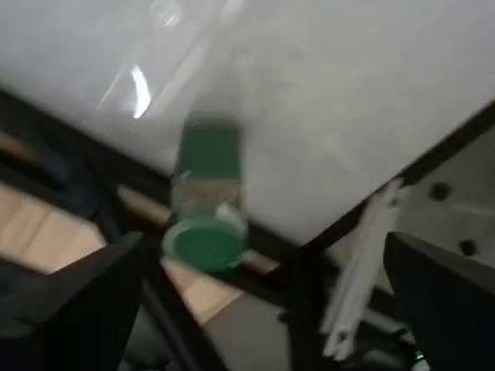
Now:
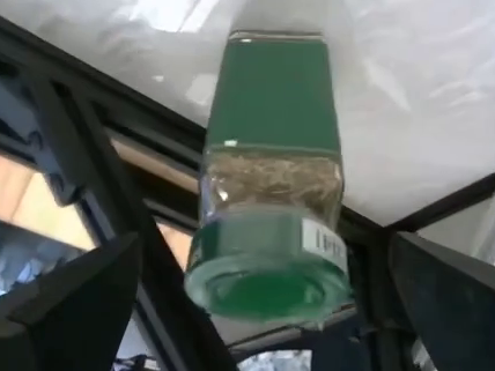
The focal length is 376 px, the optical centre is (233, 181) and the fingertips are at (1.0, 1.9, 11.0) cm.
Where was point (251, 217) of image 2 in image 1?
[195, 205]
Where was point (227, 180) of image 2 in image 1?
[184, 191]
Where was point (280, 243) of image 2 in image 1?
[209, 214]
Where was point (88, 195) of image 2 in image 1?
[103, 213]
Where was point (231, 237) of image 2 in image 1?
[185, 214]
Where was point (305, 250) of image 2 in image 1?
[219, 221]
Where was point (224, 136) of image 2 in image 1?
[184, 168]
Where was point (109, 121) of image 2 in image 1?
[116, 177]
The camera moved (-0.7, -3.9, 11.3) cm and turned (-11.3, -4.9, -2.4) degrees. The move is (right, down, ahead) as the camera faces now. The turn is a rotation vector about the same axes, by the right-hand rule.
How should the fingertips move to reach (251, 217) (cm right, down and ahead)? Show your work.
Match in image 1: (195, 205)
Lens distortion: small
Corrected for the turn = (195, 205) rotated by (11.3, 4.9, 2.4) degrees = (228, 130)
Parallax in y = 130 − 217 = -87 px
Pixels from centre = 130 − 181 = -51 px
Depth = (focal length × move down − pixels from centre × move ahead) ÷ parallax = (376 × (-3.9) − (-51) × 11.3) ÷ (-87) = (-1466.4 − (-576.3)) ÷ (-87) = -890.1 ÷ (-87) = 10.2 cm
Right of the camera = (x − centre x) × depth ÷ focal length = (251 − 233) × 10.2 ÷ 376 = 0.5 cm
Down from the camera = (y − centre y) × depth ÷ focal length = (217 − 181) × 10.2 ÷ 376 = 1.0 cm
Offset = (right, down, depth) − fingertips = (0.5, 1.0, 10.2) − (1.0, 1.9, 11.0) = (-0.5, -0.9, -0.8) cm
Would the fingertips close on that exact spot? maybe
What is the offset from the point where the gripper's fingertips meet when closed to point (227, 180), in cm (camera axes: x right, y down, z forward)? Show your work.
Match in image 1: (184, 191)
Lens distortion: small
Corrected for the turn = (184, 191) rotated by (11.3, 4.9, 2.4) degrees = (217, 115)
Parallax in y = 115 − 180 = -65 px
Pixels from centre = 115 − 181 = -66 px
Depth = (focal length × move down − pixels from centre × move ahead) ÷ parallax = (376 × (-3.9) − (-66) × 11.3) ÷ (-65) = (-1466.4 − (-745.8)) ÷ (-65) = -720.6 ÷ (-65) = 11.1 cm
Right of the camera = (x − centre x) × depth ÷ focal length = (227 − 233) × 11.1 ÷ 376 = -0.2 cm
Down from the camera = (y − centre y) × depth ÷ focal length = (180 − 181) × 11.1 ÷ 376 = 0.0 cm
Offset = (right, down, depth) − fingertips = (-0.2, 0.0, 11.1) − (1.0, 1.9, 11.0) = (-1.2, -1.9, 0.1) cm
Would the fingertips close on that exact spot? maybe
